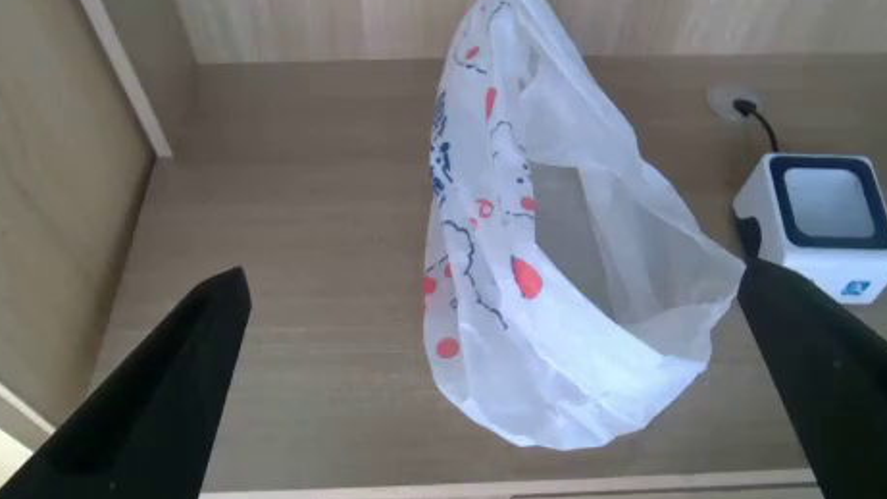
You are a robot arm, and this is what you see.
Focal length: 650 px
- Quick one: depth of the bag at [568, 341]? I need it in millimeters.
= 388
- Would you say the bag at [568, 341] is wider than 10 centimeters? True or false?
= True.
